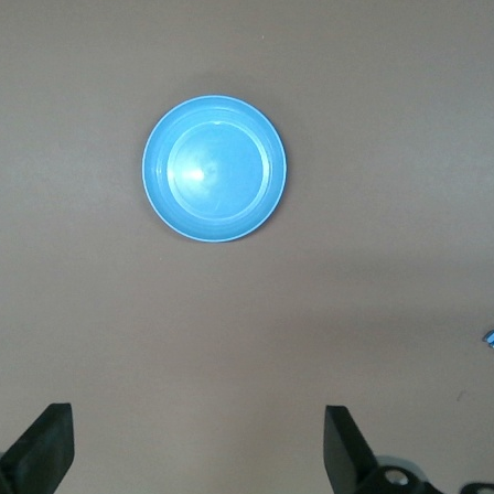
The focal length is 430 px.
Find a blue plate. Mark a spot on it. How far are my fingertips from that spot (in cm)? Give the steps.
Where the fingertips would meet: at (198, 429), depth ≈ 16.4 cm
Blue plate: at (213, 156), depth ≈ 60.8 cm
Ahead = object depth - fingertip depth = 60.8 - 16.4 = 44.4 cm
Right of the fingertips ≈ -0.6 cm
Down from the fingertips ≈ -22.2 cm
Distance = √(ahead² + right² + down²) = √(44.4² + (-0.6)² + (-22.2)²) = 49.6 cm
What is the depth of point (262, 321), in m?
0.64
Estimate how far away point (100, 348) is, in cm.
65.7
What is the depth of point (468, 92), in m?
0.59
